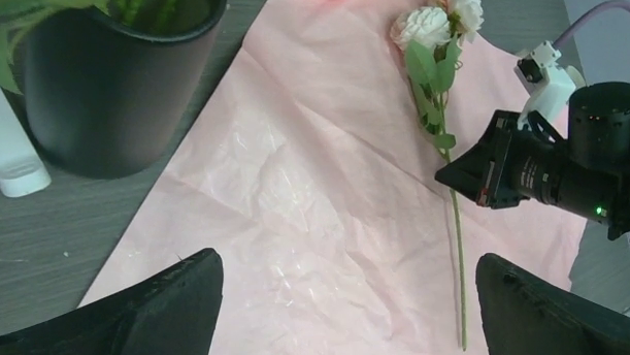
Q1. To move the view from the flower seen at (420,25) over to the black vase, should the frame pan left or right?
A1. left

Q2. Would it be a mistake to say the black vase is farther from the camera than the flower seen at (420,25)?
A2. yes

Q3. If someone wrongly assumed the black vase and the flower seen at (420,25) were equally far from the camera, would they overestimate or underestimate how big the black vase is compared with the flower seen at (420,25)?
A3. overestimate

Q4. If someone at the camera is told to take the leftmost of the two, which do they pick, the black vase or the flower seen at (420,25)?
A4. the black vase

